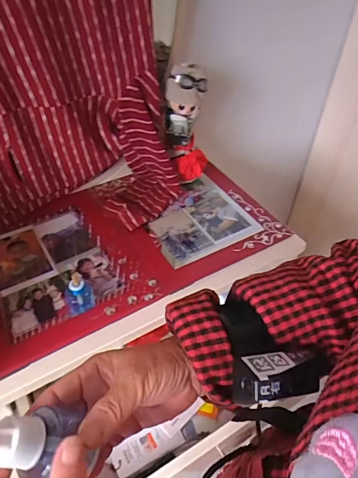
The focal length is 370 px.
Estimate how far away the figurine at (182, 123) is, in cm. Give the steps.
Edges: (186, 63), (186, 183)
Actual size ≈ 23.9 cm
Apparent size = 183 - 63 = 120 px
Depth = focal length · actual size / apparent size = 370 · 23.9 / 120 = 73.7 cm
